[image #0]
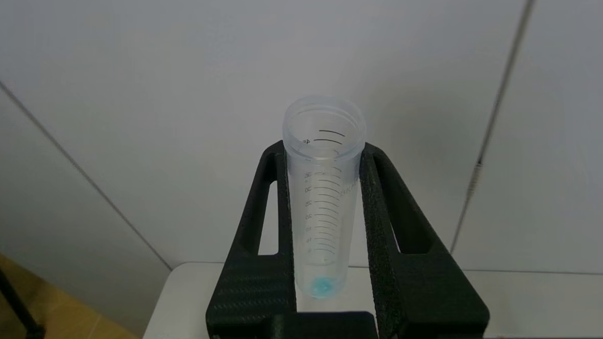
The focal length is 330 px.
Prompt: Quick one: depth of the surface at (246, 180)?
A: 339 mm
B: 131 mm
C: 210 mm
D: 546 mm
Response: A

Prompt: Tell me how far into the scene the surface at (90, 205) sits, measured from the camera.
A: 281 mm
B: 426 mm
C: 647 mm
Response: B

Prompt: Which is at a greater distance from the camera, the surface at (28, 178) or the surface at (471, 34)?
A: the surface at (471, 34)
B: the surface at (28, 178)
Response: B

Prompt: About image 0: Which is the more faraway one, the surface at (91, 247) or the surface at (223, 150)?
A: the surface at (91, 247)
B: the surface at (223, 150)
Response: A

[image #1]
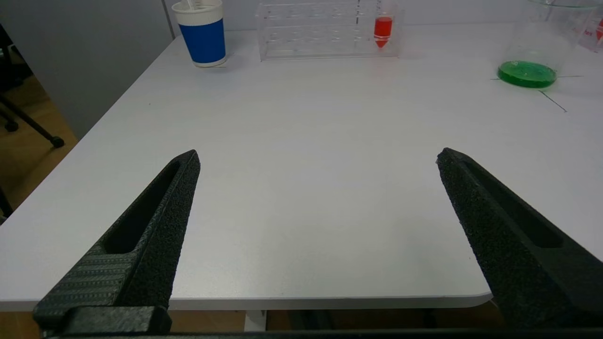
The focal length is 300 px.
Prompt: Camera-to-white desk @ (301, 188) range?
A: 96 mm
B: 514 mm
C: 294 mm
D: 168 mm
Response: C

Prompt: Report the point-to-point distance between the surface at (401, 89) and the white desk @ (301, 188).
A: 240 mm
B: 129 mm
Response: A

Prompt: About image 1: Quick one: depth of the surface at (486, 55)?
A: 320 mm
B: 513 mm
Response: B

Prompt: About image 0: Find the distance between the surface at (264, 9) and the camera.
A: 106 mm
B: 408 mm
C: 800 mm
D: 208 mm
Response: D

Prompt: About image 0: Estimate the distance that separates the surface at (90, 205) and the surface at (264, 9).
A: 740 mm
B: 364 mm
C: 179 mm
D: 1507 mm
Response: B

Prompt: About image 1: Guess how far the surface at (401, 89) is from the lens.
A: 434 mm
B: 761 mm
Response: A

